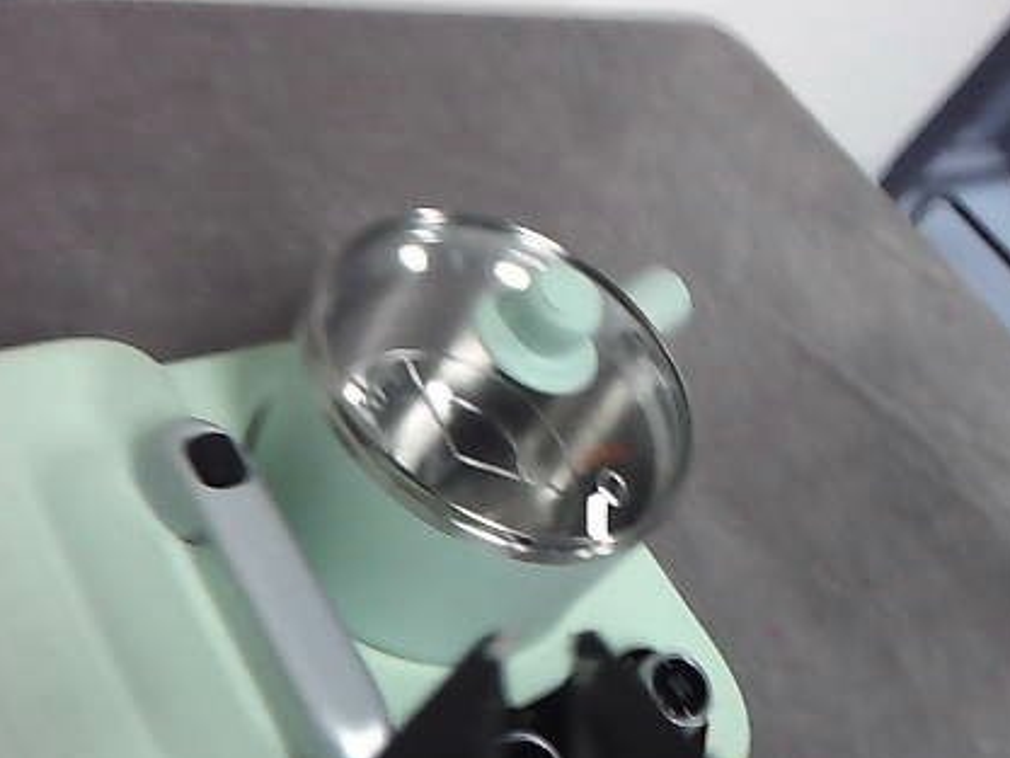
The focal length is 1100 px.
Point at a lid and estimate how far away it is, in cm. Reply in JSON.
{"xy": [490, 383], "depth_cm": 39.6}
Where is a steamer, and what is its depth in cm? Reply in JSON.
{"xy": [403, 548], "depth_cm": 37.1}
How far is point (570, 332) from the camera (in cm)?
38.9
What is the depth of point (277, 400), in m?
0.399
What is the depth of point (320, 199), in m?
0.644
